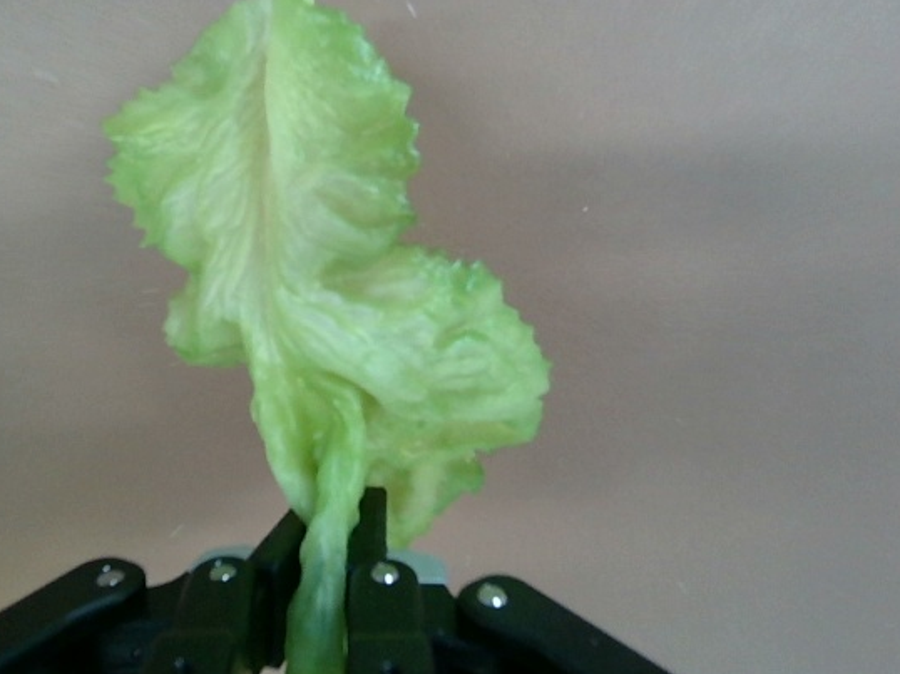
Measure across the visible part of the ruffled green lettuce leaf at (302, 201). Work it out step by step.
Physical size: about 12.4 cm
Opposite edges: (234, 7), (420, 531)
Size in pixels = sqrt((420 - 234)^2 + (531 - 7)^2) = 556 px
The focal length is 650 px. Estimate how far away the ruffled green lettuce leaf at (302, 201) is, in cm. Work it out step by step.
Distance = focal length * physical size / size in pixels = 650 * 12.4 / 556 = 14.5 cm
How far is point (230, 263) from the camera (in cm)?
13.4
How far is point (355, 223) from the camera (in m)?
0.132
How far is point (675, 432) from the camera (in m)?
0.235
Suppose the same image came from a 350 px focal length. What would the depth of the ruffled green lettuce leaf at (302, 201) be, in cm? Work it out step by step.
Distance = focal length * physical size / size in pixels = 350 * 12.4 / 556 = 7.8 cm
